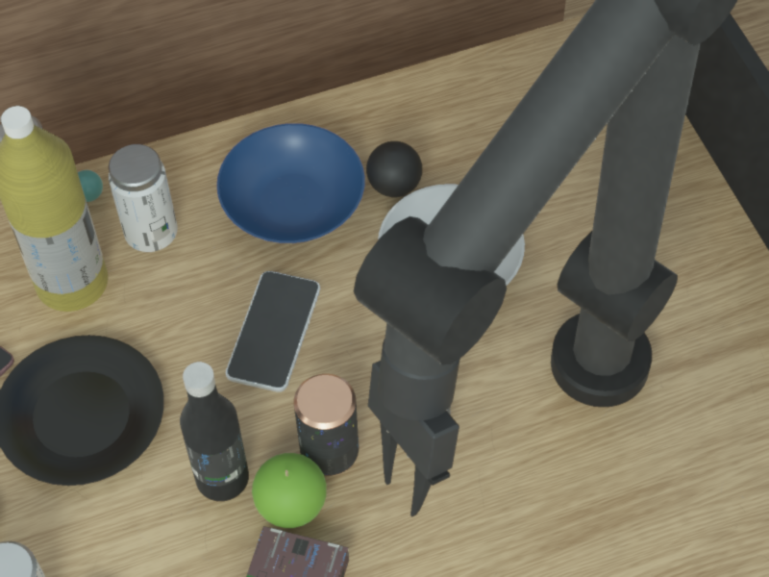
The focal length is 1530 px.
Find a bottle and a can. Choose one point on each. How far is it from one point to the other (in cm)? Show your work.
Bottle: at (49, 214), depth ~ 165.7 cm
Can: at (327, 422), depth ~ 159.9 cm
Difference across the image ~ 37.4 cm
Depth difference = 165.7 - 159.9 = 5.8 cm
Total distance = sqrt(difference across the image**2 + depth difference**2) = sqrt(37.4**2 + 5.8**2) = 37.8 cm
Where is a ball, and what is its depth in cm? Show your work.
Location: (90, 185)
Edges: (87, 170), (96, 198)
Size in pixels = sqrt((96 - 87)**2 + (198 - 170)**2) = 29 px
Physical size ~ 3.5 cm
Distance from the camera = focal length * physical size / size in pixels = 1530 * 3.5 / 29 = 184.7 cm
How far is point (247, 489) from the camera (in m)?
1.692
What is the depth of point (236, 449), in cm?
161.2
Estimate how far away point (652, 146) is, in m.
1.355
